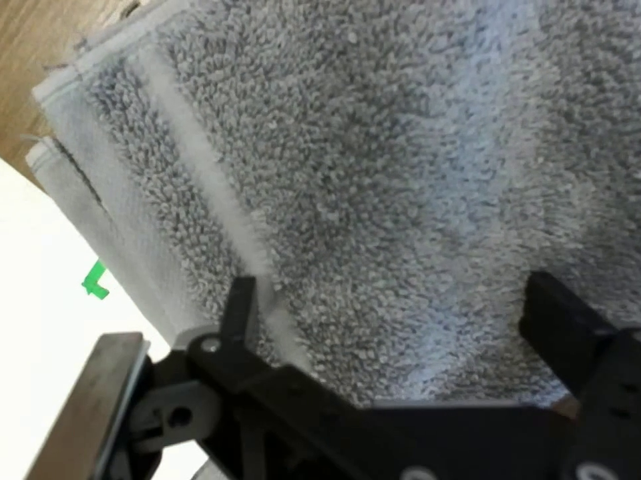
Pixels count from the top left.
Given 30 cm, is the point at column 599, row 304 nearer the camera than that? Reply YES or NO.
YES

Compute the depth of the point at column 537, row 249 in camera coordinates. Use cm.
16.4 cm

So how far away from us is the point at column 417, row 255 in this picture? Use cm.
16.5 cm

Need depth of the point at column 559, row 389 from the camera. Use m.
0.176 m

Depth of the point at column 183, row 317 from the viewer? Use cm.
17.8 cm

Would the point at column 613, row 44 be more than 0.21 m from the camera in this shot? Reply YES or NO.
NO

